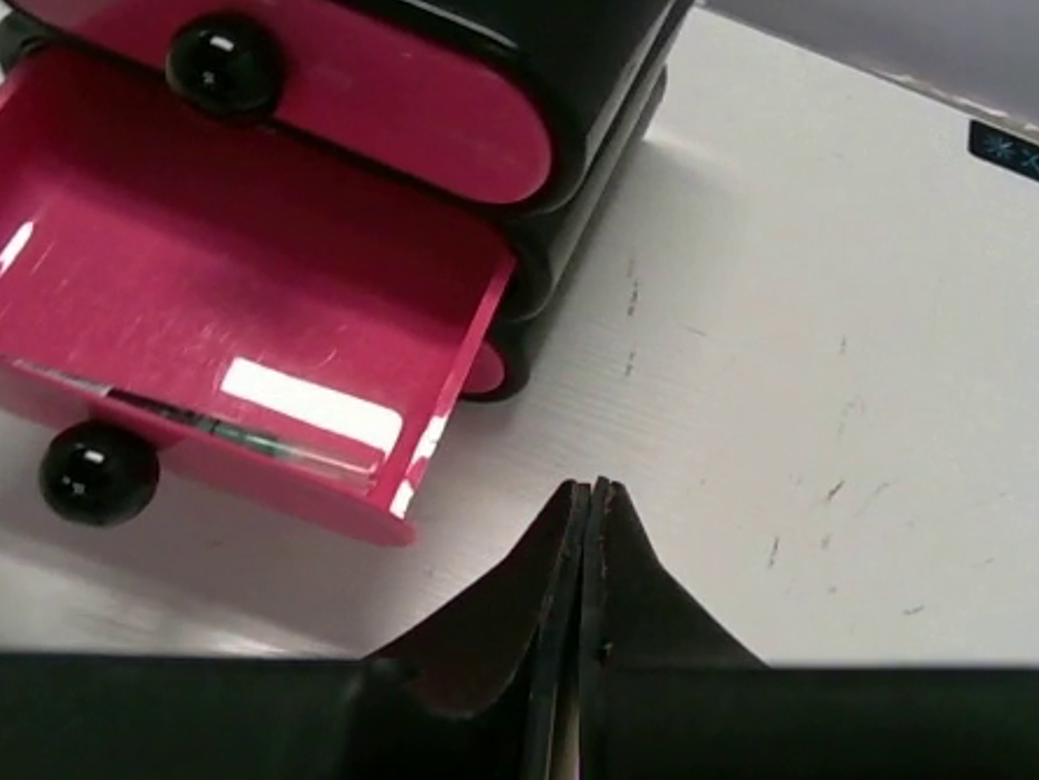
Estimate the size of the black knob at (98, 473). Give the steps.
True size ≈ 2.9 cm
Edges: (82, 524), (115, 425)
Apparent size = √((115 − 82)² + (524 − 425)²) = 104 px
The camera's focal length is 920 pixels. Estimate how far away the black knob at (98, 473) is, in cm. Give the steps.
Depth = focal length × true size ÷ apparent size = 920 × 2.9 ÷ 104 = 25.7 cm
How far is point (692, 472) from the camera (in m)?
0.394
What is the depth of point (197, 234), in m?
0.313
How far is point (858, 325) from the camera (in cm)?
45.8
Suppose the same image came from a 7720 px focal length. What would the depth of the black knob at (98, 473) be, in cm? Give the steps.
Depth = focal length × true size ÷ apparent size = 7720 × 2.9 ÷ 104 = 215.3 cm
